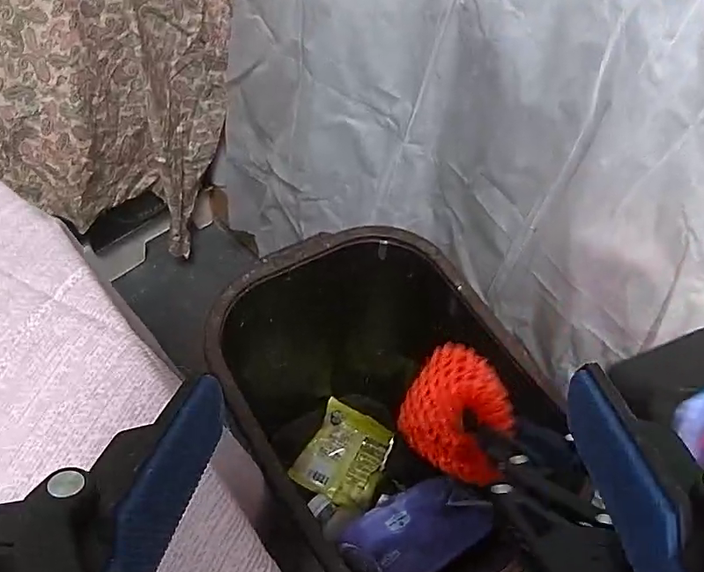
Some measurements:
Looking through the camera, the purple wrapper at (415, 530) is about 503 mm away.
Straight-line distance, pixel (382, 60) to the purple wrapper at (415, 530): 463 mm.
The yellow-green packet at (341, 449) lies at a distance from the dark brown trash bin at (253, 281) of about 297 mm.
The estimated distance from the white plastic sheet at (570, 35) to the paisley cloth at (40, 17) is 634 mm.
